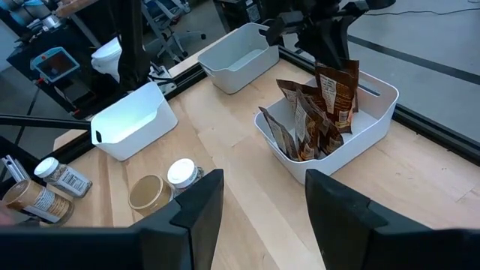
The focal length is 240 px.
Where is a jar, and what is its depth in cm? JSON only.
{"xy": [57, 173], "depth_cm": 51.3}
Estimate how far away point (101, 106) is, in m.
2.731
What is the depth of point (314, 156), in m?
0.384
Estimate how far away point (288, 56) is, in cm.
62.4
